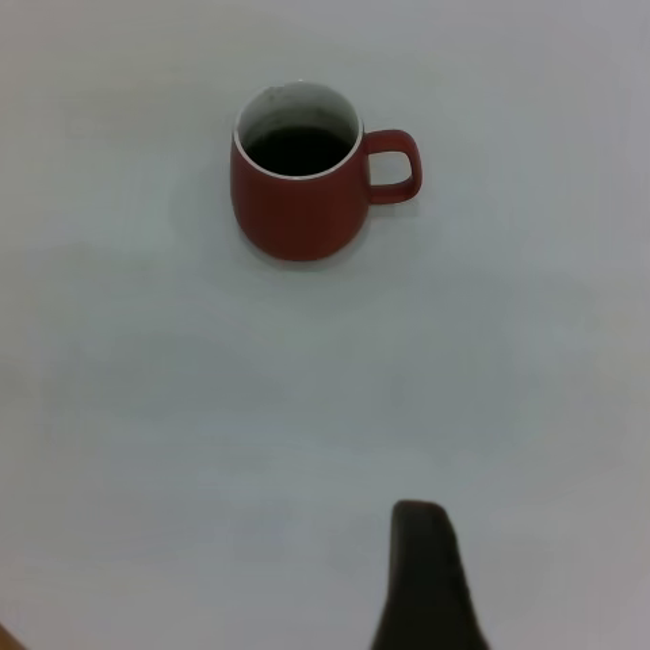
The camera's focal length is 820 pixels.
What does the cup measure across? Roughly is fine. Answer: 0.10 meters
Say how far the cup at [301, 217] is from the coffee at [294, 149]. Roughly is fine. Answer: 0.07 meters
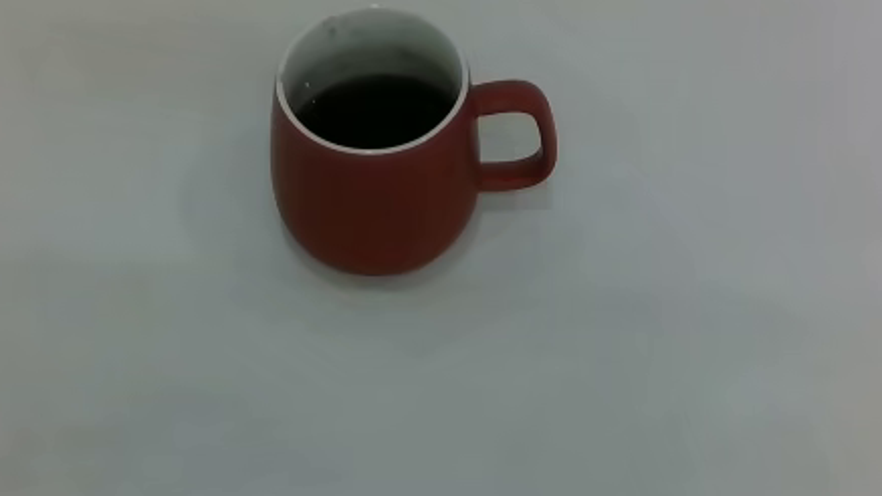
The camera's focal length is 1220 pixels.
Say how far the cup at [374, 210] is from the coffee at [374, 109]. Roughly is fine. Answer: 0.07 meters
